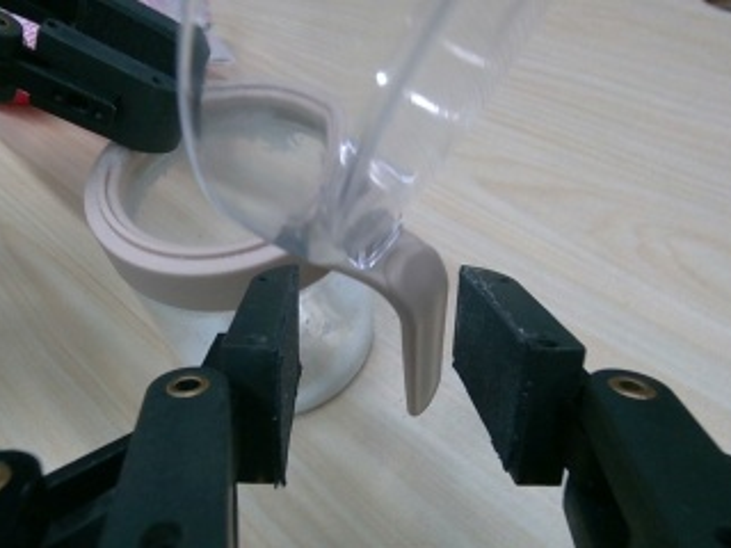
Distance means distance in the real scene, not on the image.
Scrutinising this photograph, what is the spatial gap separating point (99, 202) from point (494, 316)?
10.5 cm

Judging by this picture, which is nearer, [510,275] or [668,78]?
[510,275]

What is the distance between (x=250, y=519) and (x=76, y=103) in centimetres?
13.9

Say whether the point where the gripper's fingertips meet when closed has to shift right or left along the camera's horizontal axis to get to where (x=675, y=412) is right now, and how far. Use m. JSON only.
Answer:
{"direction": "right", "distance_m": 0.039}

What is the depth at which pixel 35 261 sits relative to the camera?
238mm

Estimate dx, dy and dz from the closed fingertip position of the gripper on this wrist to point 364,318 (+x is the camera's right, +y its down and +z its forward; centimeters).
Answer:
(-0.3, 1.2, 9.4)

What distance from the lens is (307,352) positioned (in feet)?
0.647

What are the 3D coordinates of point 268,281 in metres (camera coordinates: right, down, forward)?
(-0.018, 0.002, 0.092)

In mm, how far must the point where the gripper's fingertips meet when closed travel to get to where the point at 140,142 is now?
83

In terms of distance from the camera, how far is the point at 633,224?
241 millimetres

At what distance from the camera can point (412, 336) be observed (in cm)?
10.9

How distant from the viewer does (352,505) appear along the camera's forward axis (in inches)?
6.57

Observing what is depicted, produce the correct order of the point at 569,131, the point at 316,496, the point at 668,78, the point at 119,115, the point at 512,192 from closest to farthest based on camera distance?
the point at 119,115 < the point at 316,496 < the point at 512,192 < the point at 569,131 < the point at 668,78

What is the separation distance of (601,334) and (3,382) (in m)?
0.248

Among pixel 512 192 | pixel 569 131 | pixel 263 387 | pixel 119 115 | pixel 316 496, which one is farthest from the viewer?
pixel 569 131

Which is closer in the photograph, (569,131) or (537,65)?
(569,131)

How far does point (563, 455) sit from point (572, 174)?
21.4cm

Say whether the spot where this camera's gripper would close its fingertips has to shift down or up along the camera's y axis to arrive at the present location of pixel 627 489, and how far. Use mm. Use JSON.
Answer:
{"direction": "down", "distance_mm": 19}

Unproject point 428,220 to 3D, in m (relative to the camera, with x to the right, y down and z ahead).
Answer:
(0.030, -0.026, 0.245)

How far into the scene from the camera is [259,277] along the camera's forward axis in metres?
0.098

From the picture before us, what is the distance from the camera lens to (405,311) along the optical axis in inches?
3.95

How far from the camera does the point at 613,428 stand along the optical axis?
6.5 cm

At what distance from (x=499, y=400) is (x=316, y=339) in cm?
12.3

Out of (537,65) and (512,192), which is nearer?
(512,192)

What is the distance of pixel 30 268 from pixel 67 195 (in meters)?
0.052

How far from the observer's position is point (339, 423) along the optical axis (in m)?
0.184

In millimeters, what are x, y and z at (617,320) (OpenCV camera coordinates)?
(103, 19, 209)
